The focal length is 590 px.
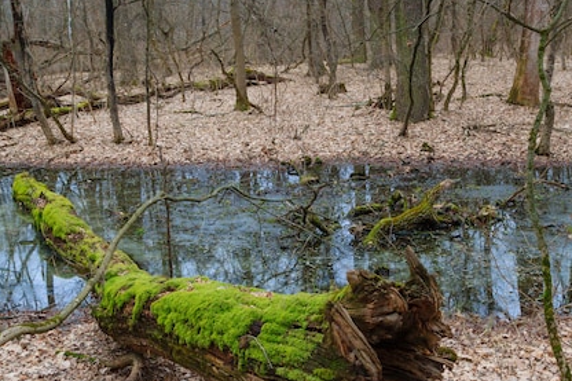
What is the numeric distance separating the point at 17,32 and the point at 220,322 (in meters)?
14.5

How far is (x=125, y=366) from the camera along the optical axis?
19.1 feet

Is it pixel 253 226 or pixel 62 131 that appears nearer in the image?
pixel 253 226

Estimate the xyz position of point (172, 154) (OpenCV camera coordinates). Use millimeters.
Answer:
(-3089, -974, 16474)

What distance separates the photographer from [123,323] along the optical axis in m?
5.65

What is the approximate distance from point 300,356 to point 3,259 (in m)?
7.72

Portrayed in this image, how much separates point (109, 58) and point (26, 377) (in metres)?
11.7

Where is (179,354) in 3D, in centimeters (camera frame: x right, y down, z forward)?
(-88, 136, 493)

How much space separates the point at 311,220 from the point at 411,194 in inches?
104

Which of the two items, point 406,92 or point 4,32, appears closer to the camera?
point 406,92

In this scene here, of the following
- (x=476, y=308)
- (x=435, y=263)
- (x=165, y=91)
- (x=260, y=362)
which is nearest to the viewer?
(x=260, y=362)

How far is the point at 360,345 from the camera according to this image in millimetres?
3648

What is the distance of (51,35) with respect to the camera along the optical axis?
29492mm

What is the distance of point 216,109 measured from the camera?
20790 mm

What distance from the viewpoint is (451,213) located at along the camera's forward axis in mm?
10539

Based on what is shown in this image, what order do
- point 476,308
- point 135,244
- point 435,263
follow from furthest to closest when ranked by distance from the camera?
1. point 135,244
2. point 435,263
3. point 476,308

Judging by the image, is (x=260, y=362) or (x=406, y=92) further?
(x=406, y=92)

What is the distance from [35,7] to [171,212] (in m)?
16.9

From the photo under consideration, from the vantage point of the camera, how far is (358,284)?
3.63m

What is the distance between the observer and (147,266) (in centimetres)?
941

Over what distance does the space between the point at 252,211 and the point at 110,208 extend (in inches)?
118

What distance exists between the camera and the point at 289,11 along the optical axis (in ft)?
97.6

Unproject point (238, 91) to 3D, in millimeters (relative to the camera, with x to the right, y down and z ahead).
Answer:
(-1529, -3240, 19557)
